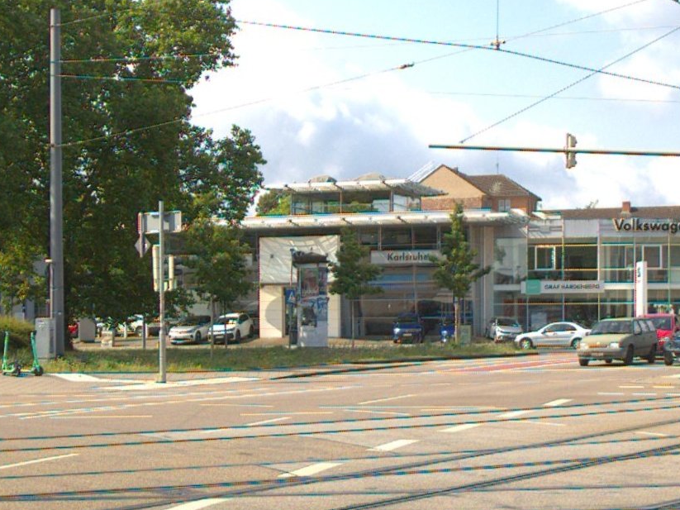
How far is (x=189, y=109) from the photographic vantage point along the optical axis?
63908mm

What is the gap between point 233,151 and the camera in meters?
64.7

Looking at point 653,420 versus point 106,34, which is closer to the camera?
point 653,420

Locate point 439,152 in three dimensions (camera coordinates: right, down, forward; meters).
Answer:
(2.83, -2.80, 38.56)

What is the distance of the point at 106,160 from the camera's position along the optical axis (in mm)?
58821

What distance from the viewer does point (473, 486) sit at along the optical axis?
477 inches

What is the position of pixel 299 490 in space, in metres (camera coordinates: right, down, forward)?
(-0.37, 2.03, 12.00)

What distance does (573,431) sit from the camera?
18.1m

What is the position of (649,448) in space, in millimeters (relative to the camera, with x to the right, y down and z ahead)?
(3619, 2160, 15643)

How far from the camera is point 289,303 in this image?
231ft

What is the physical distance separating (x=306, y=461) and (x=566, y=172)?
23963 millimetres

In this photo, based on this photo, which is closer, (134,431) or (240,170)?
(134,431)

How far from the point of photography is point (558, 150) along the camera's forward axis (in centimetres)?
3700

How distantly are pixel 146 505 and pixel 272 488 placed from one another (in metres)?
1.53

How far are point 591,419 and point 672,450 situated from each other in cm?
484

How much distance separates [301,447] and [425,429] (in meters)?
3.13

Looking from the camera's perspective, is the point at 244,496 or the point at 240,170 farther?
the point at 240,170

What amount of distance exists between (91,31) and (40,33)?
2.05m

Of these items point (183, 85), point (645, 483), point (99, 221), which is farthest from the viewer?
point (183, 85)

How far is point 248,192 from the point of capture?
62.3 metres

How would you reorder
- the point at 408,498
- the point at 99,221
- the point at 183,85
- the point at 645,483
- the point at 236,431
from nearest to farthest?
the point at 408,498 → the point at 645,483 → the point at 236,431 → the point at 99,221 → the point at 183,85

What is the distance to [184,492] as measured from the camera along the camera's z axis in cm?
1198

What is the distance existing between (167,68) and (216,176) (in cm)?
516
